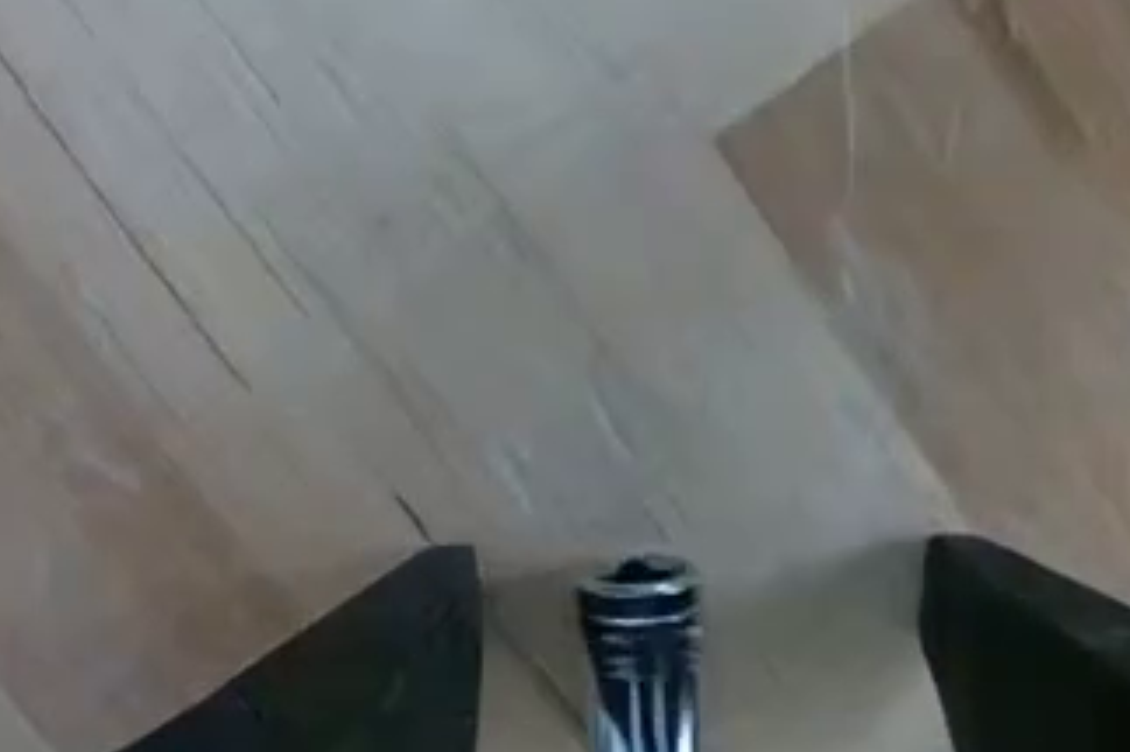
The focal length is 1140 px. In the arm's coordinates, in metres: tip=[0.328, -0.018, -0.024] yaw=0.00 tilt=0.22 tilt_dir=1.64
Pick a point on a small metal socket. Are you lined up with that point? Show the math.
Small metal socket: pixel (638, 599)
Spot straight below the gripper: (715, 585)
Error right in the picture ≈ -0.008 m
Error up in the picture ≈ 0.001 m
Picture right, in the arm's axes = (cos(yaw), sin(yaw)) = (cos(0.00), sin(0.00)) = (1.000, 0.000)
Picture up, in the arm's axes = (-sin(yaw), cos(yaw)) = (0.000, 1.000)
Move = error right * picture right + error up * picture up = -0.008 * (1.000, 0.000) + 0.001 * (0.000, 1.000) = (-0.008, 0.001) m
Target = tip + move = (0.328, -0.018) + (-0.008, 0.001) = (0.320, -0.017) m
Distance to move = sqrt((-0.008)^2 + 0.001^2) = 0.008 m
Lined up (within 0.02 m)? 0.008 < 0.02, so yes
